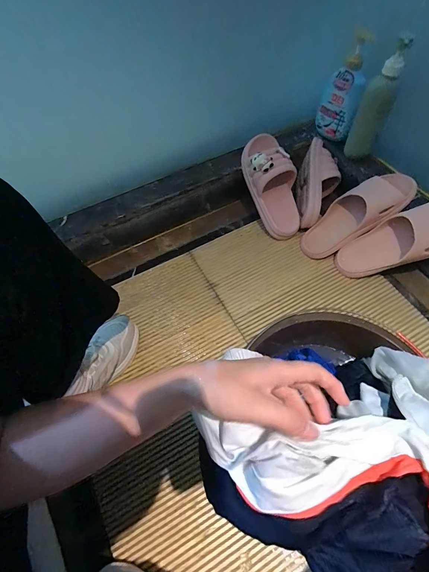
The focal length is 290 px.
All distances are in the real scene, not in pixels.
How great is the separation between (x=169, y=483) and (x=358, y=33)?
3.004ft

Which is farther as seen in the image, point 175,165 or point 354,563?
point 175,165

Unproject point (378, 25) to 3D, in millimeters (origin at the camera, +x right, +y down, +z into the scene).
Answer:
(315, -501, 564)

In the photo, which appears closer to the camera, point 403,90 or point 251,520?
point 251,520

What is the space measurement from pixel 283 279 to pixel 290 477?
18.20 inches

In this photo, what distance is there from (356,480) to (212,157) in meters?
0.676

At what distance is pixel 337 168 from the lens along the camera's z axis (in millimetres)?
708

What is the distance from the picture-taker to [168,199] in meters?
0.682

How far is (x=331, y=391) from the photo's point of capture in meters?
0.271

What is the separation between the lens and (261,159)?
65.6cm

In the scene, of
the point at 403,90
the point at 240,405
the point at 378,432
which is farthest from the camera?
the point at 403,90

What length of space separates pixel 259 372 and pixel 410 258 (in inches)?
20.04

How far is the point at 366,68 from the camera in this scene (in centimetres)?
61.2

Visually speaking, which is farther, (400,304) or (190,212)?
(190,212)

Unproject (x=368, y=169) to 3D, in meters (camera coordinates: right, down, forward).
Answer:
(0.367, -0.277, 0.696)

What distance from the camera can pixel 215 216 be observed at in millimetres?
779

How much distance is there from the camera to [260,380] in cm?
24.4

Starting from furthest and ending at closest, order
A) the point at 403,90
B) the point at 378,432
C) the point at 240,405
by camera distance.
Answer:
the point at 403,90, the point at 378,432, the point at 240,405

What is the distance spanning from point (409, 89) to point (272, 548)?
85.4 cm

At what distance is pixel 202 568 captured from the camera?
0.426 m

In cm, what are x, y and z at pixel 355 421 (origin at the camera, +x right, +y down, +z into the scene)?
(13.1, 12.5, 27.1)

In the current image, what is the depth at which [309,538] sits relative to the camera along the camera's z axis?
264 millimetres

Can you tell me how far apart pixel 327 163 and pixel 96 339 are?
2.121 feet
